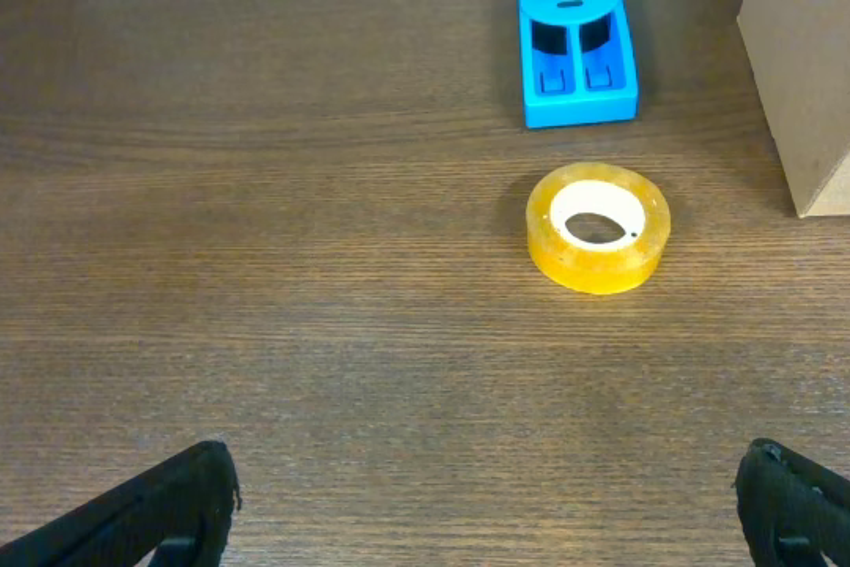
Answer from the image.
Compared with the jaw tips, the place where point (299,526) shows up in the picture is lower.
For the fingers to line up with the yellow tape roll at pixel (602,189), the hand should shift 0.05 meters right.
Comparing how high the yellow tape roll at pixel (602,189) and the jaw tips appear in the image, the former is higher.
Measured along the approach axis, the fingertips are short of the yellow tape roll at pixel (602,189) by 0.14 meters.
